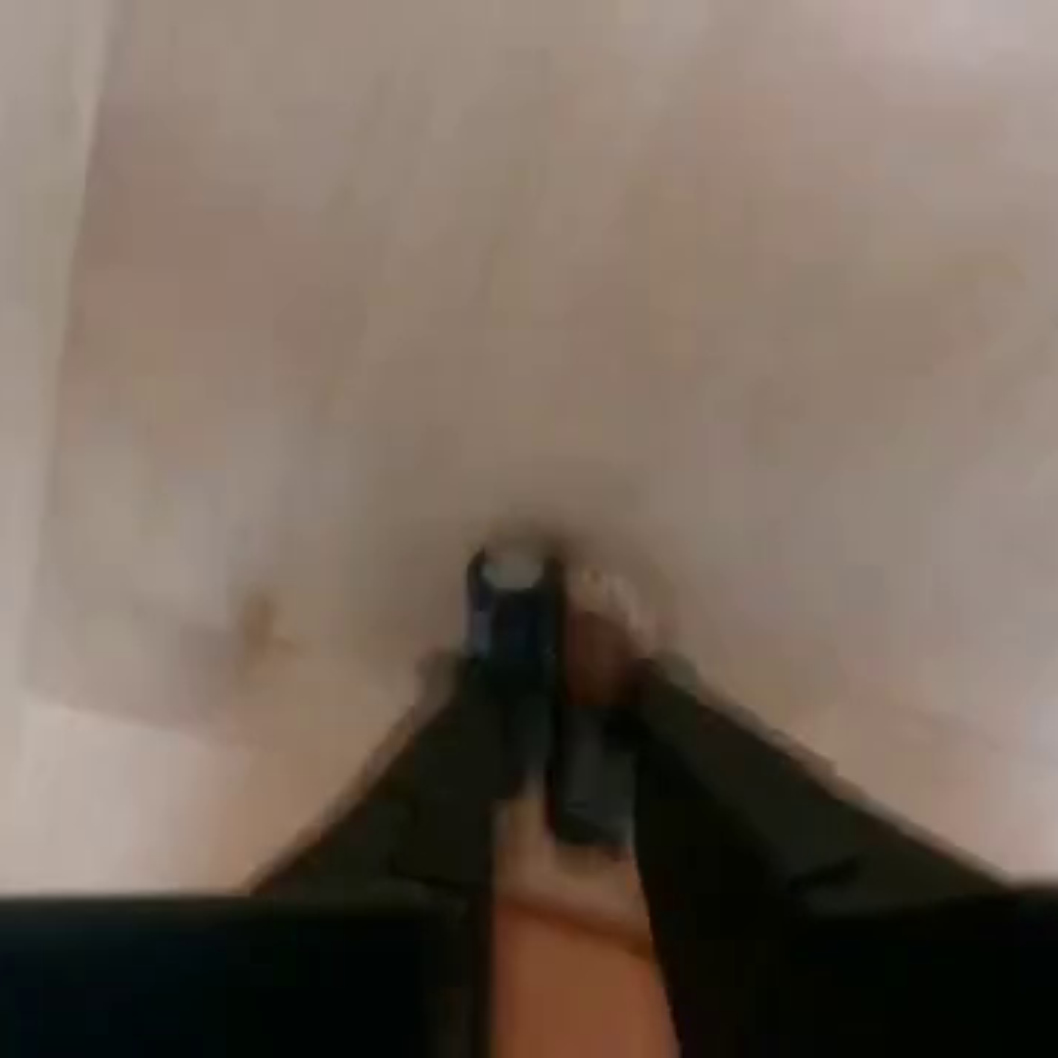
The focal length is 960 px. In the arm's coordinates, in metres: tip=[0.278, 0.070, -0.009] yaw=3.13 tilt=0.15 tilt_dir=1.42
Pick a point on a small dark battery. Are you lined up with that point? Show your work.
Small dark battery: at (515, 606)
Where the gripper would land: (556, 699)
Gap right in the picture ≈ -0.006 m
Gap up in the picture ≈ 0.016 m
Picture right, in the arm's axes = (cos(yaw), sin(yaw)) = (cos(3.13), sin(3.13)) = (-1.000, 0.012)
Picture up, in the arm's axes = (-sin(yaw), cos(yaw)) = (-0.012, -1.000)
Move = gap right · picture right + gap up · picture up = -0.006 · (-1.000, 0.012) + 0.016 · (-0.012, -1.000) = (0.006, -0.016) m
Target = tip + move = (0.278, 0.070) + (0.006, -0.016) = (0.284, 0.054) m
Length of the move = √(0.006² + (-0.016)²) = 0.017 m
Lined up (within 0.02 m)? 0.017 < 0.02, so yes
